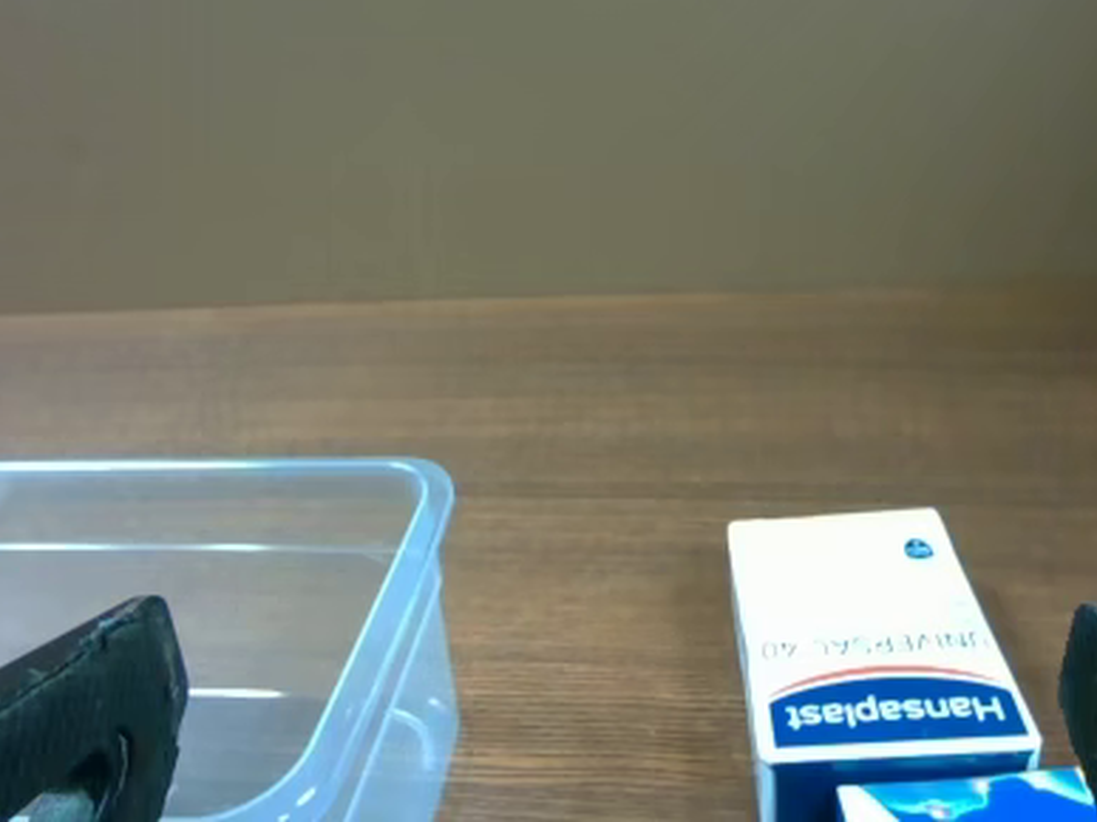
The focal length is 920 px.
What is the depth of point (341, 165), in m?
0.610
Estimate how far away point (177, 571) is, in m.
0.312
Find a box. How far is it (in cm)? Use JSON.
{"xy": [877, 684], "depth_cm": 27.8}
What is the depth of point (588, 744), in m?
0.309
